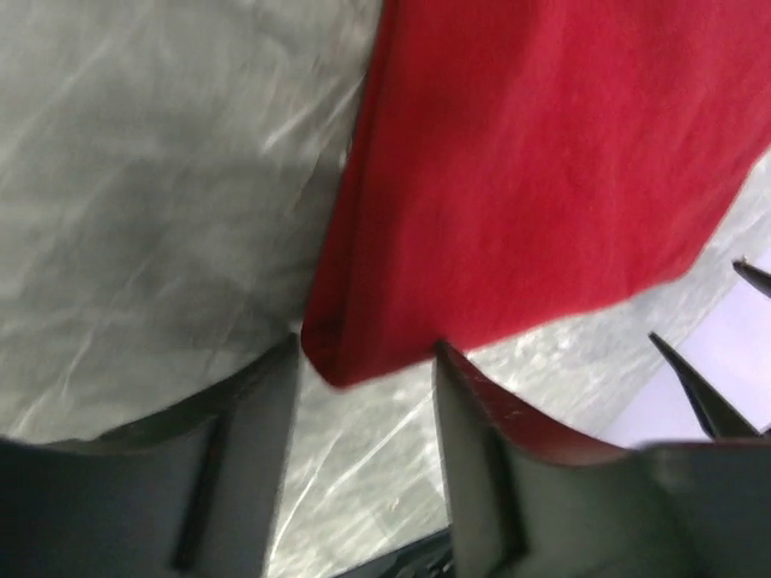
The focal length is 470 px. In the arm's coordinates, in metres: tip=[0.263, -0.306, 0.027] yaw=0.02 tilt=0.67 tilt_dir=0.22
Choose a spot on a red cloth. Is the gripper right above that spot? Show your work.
Red cloth: pixel (552, 153)
Going straight down, the gripper lands at: (365, 348)
Error right in the picture ~ 0.078 m
Error up in the picture ~ 0.042 m
Picture right, in the arm's axes = (cos(yaw), sin(yaw)) = (cos(0.02), sin(0.02)) = (1.000, 0.020)
Picture up, in the arm's axes = (-sin(yaw), cos(yaw)) = (-0.020, 1.000)
Move = error right * picture right + error up * picture up = 0.078 * (1.000, 0.020) + 0.042 * (-0.020, 1.000) = (0.077, 0.044) m
Goal = tip + move = (0.263, -0.306) + (0.077, 0.044) = (0.340, -0.262) m
Distance to move = sqrt(0.077**2 + 0.044**2) = 0.089 m
Lined up (within 0.02 m)? 0.089 >= 0.02, so no
